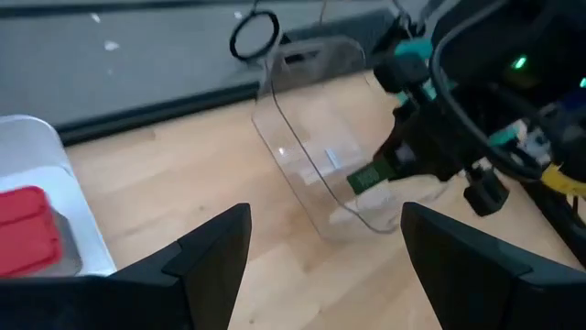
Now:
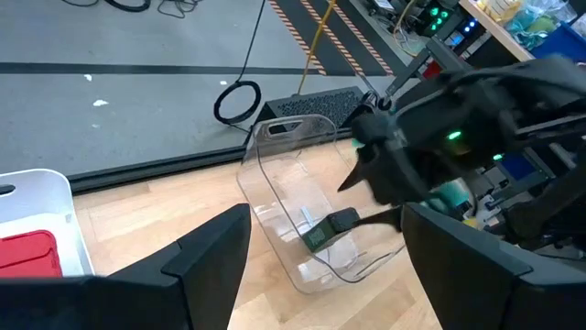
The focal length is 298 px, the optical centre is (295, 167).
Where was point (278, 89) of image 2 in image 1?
[298, 18]
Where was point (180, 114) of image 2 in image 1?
[195, 53]
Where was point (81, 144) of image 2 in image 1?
[98, 91]
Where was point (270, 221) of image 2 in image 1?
[291, 165]
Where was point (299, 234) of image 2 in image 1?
[324, 180]
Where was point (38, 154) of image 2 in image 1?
[59, 103]
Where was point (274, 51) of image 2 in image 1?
out of view
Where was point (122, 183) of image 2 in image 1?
[124, 130]
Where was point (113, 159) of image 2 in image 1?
[133, 105]
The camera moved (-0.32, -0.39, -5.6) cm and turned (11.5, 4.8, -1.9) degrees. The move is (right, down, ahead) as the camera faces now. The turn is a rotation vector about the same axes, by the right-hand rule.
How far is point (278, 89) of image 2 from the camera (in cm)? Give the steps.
Match in image 1: (298, 18)
Lens distortion: small
Without the rotation = (298, 18) rotated by (-11.5, -4.8, 1.9) degrees = (277, 86)
Parallax in y = 86 − 89 = -3 px, too small to triangulate
Depth ≈ 212.8 cm
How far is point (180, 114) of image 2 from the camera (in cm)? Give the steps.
Match in image 1: (195, 53)
Lens distortion: small
Without the rotation = (195, 53) rotated by (-11.5, -4.8, 1.9) degrees = (176, 112)
Parallax in x = 176 − 180 = -4 px, too small to triangulate
Depth ≈ 159.5 cm
